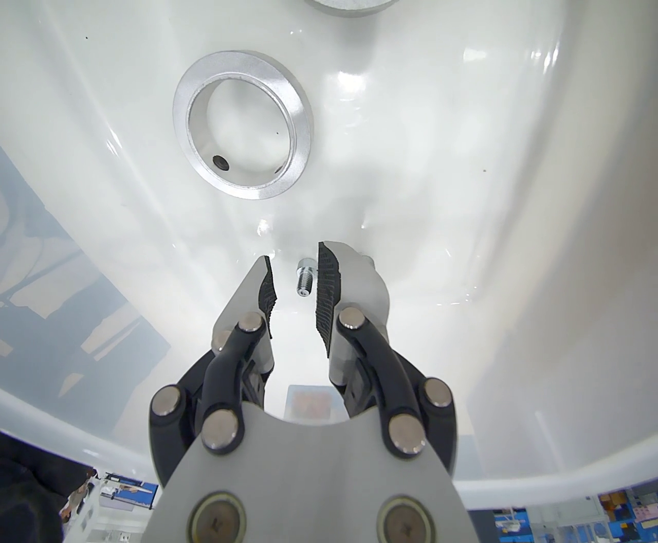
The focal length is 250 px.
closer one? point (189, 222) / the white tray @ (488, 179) It looks like the white tray @ (488, 179) is nearer.
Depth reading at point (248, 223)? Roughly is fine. The depth is 5 inches.
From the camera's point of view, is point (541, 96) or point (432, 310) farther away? Point (432, 310) is further away.
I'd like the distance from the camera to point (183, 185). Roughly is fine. Roughly 5 inches from the viewpoint.
